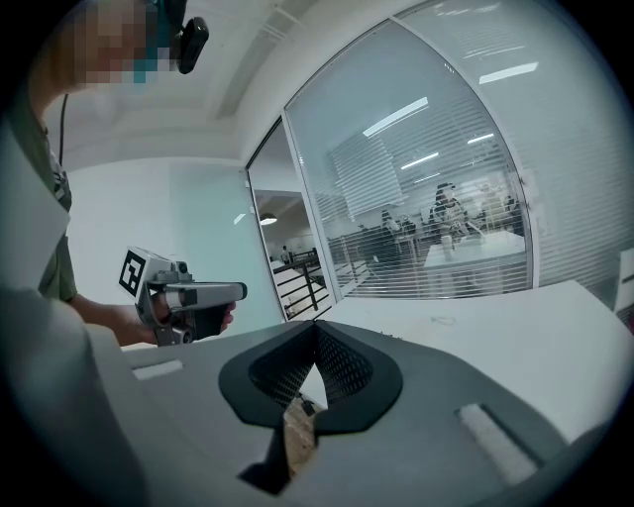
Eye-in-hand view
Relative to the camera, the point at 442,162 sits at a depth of 45.3 cm.
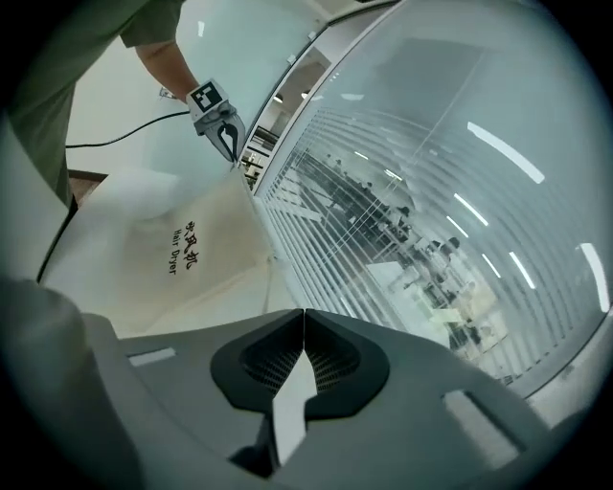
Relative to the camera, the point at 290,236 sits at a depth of 49.4 cm.
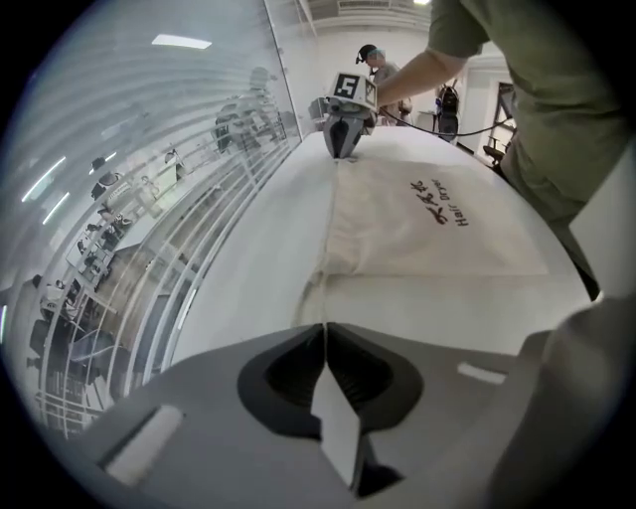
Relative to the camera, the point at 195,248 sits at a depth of 16.8 cm.
